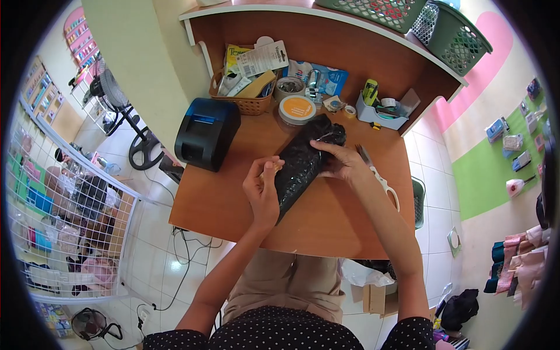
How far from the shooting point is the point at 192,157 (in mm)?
367

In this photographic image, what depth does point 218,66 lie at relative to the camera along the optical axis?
0.394 m

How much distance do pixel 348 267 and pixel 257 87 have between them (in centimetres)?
73.2

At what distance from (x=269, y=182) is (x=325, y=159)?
160mm

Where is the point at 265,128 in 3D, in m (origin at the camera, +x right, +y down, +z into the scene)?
(-0.041, -0.136, 0.448)

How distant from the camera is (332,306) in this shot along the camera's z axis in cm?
40.8

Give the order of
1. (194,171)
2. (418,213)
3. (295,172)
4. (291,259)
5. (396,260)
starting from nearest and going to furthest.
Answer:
(396,260) → (295,172) → (194,171) → (291,259) → (418,213)

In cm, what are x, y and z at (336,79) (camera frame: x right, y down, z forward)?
(15.9, -29.6, 44.4)

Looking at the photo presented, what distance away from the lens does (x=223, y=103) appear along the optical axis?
1.197ft

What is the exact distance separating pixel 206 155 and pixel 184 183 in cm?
9.5

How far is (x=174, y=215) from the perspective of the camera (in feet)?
1.120

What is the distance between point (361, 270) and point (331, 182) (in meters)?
0.510

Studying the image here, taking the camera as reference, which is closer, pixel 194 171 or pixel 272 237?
pixel 272 237

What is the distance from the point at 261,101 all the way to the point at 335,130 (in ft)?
0.602

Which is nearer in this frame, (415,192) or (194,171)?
(194,171)

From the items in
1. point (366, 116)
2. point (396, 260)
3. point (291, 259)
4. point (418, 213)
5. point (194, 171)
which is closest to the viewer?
point (396, 260)

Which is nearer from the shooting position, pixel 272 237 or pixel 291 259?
pixel 272 237

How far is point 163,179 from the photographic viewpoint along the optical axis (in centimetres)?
107.7

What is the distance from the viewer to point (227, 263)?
27.2 cm

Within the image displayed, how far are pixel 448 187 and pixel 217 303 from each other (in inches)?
80.18

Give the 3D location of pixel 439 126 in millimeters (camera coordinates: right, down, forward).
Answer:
(1950, -674, 1473)

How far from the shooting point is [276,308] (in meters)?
0.280

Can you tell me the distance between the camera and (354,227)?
35.9 centimetres
